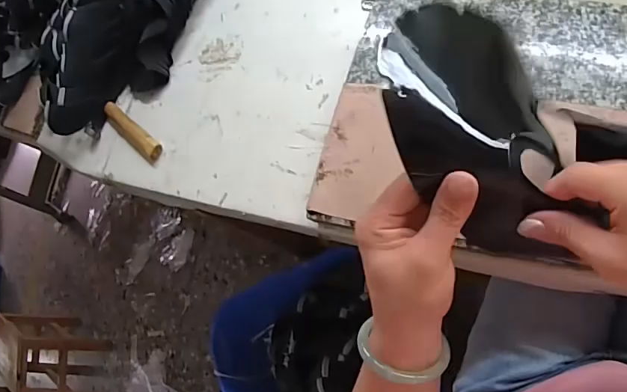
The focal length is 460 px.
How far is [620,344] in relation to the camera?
0.41 metres

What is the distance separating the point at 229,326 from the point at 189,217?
0.61 meters

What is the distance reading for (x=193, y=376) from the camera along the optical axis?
4.891 ft

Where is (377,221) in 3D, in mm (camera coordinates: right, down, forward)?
(38, 15, 269)

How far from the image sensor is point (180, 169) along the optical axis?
0.65 m

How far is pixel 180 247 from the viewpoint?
163.2 cm

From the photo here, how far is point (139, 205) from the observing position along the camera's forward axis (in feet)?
6.22

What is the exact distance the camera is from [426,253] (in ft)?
0.84

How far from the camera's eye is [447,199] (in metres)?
0.24

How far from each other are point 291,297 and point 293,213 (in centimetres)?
59.2

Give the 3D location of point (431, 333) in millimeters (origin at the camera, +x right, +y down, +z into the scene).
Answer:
(76, 93, 295)

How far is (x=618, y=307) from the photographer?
41.5 centimetres

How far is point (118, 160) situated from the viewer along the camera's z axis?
0.75 meters

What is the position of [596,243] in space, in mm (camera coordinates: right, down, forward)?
(152, 27, 216)
